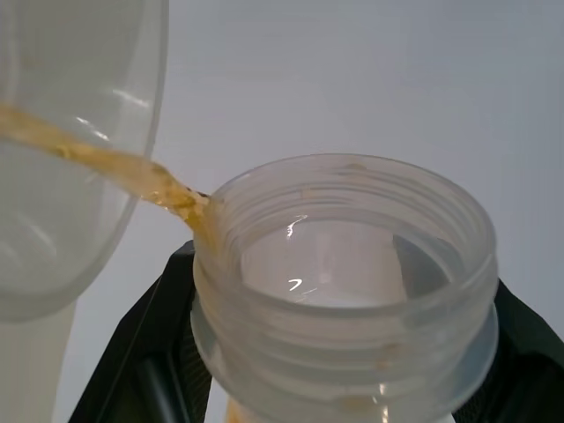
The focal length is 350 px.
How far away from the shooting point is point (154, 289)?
2.78 inches

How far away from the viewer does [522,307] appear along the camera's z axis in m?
0.071

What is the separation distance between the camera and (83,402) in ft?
0.197
